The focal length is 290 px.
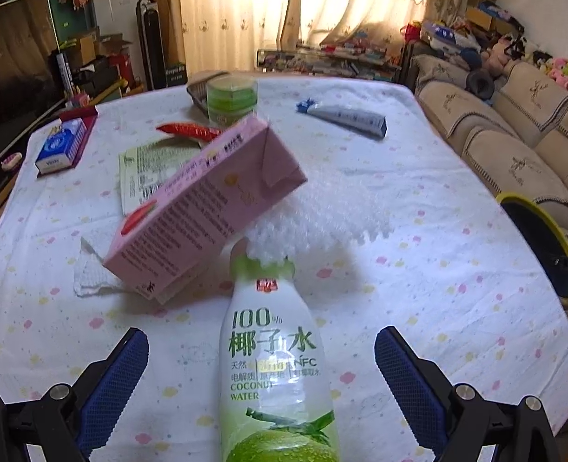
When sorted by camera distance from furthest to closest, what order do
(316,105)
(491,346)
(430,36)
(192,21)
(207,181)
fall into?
(192,21)
(430,36)
(316,105)
(491,346)
(207,181)

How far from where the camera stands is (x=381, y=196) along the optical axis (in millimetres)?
266

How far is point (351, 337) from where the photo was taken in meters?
0.171

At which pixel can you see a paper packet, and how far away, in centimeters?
(149, 166), 21.7 centimeters

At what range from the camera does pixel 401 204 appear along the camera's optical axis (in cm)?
26.2

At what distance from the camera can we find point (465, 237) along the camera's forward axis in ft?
0.797

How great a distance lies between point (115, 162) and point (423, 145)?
39.4 centimetres

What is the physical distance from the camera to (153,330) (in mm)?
161

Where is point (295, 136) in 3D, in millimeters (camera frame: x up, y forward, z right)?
(113, 328, 15)

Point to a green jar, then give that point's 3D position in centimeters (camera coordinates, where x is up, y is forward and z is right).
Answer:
(231, 97), at (13.9, 27.0, -5.1)

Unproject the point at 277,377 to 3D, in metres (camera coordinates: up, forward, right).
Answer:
(-0.059, 0.105, -0.002)

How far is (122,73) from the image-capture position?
5.490 feet

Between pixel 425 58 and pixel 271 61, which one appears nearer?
pixel 425 58

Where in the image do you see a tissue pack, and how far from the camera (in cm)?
(63, 145), 26.1 cm

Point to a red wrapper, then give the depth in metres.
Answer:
(191, 129), 0.235 metres

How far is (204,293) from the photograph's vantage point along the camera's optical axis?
0.183 meters

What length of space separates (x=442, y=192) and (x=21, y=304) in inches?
16.70

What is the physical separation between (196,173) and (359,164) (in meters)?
0.204

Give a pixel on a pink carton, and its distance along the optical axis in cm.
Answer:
[205, 208], 14.1 cm

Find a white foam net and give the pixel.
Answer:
[321, 222]

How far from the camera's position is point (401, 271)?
0.209 meters

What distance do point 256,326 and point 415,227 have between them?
0.611 feet

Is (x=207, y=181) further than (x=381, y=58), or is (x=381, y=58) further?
(x=381, y=58)
